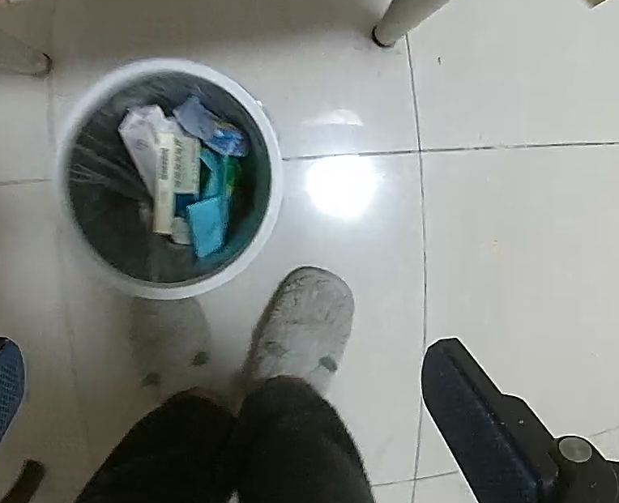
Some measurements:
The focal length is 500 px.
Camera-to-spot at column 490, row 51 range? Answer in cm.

75.3 cm

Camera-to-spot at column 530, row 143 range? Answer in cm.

78.1 cm

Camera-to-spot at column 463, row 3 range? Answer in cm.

73.7 cm

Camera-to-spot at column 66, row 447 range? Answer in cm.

77.6 cm

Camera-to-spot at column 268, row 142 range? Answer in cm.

45.7 cm

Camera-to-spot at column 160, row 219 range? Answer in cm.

53.6 cm

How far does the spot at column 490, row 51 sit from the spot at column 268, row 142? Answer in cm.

50.9 cm

